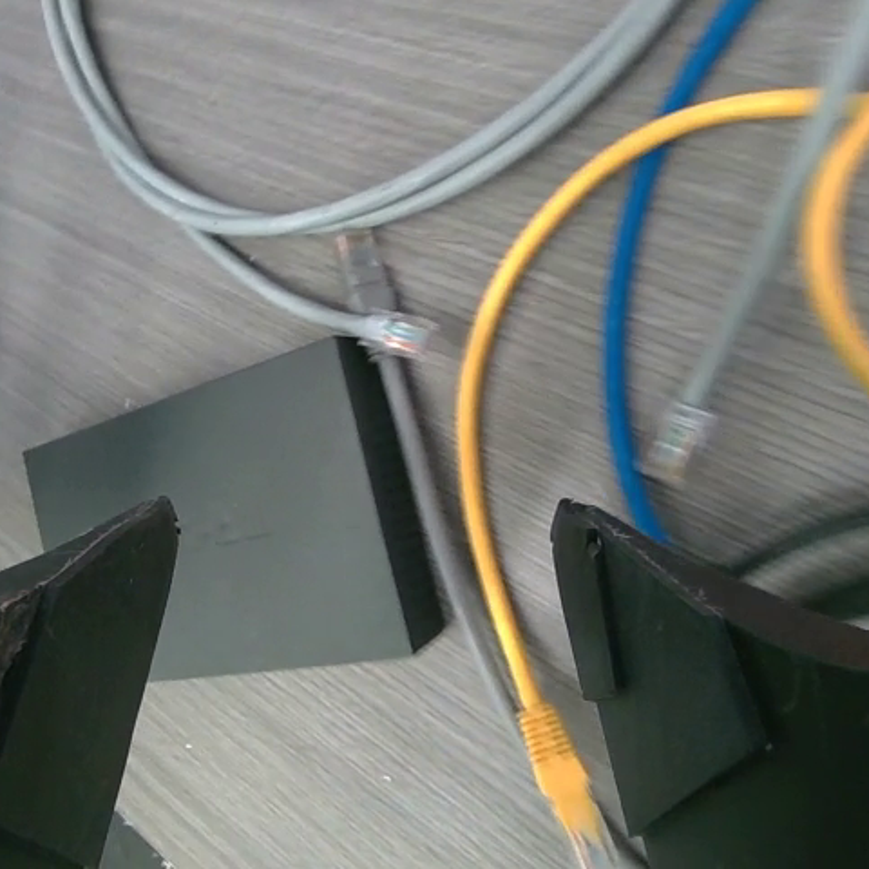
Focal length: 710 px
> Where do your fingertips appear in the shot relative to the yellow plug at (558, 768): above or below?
In the shot, the fingertips are above the yellow plug at (558, 768).
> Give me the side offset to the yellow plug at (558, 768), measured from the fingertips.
Approximately 2.1 inches right.
